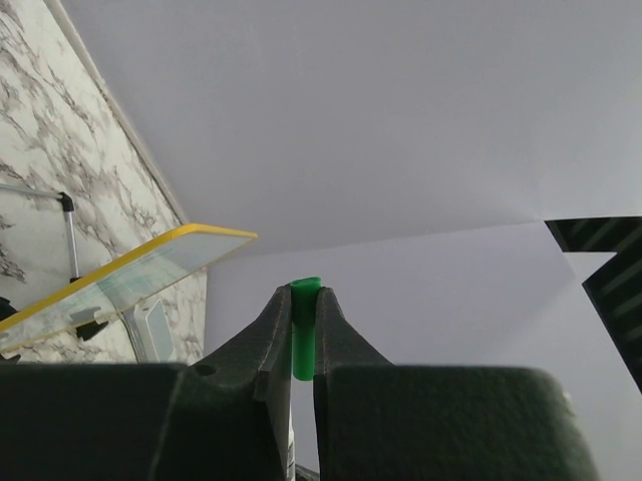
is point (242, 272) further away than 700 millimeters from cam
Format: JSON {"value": true}
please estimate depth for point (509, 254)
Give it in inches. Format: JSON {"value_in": 39.8}
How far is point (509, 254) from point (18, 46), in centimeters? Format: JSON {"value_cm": 102.7}
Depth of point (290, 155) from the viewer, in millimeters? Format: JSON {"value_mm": 787}
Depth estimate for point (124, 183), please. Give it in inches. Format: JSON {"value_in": 24.4}
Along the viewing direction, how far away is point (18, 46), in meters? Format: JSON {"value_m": 0.417}
